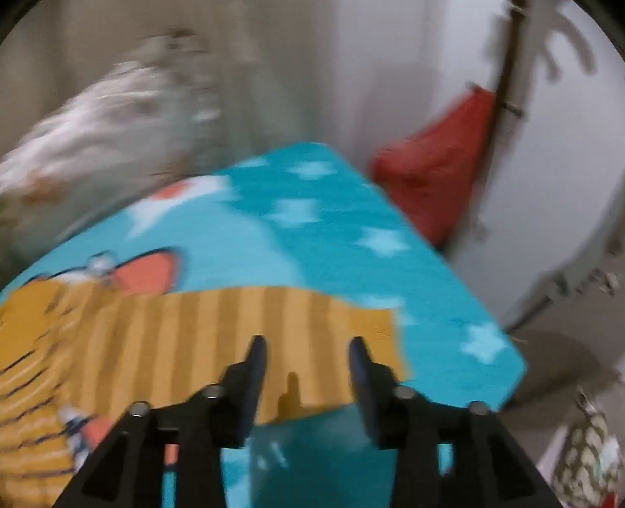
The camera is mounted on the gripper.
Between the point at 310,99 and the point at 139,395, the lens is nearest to the point at 139,395.
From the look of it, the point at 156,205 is 35.4cm from the camera.
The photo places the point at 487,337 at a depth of 22.4cm.
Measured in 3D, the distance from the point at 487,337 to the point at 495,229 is 54.9cm.
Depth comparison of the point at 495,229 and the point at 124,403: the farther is the point at 495,229.
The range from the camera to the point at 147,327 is 22.2cm.
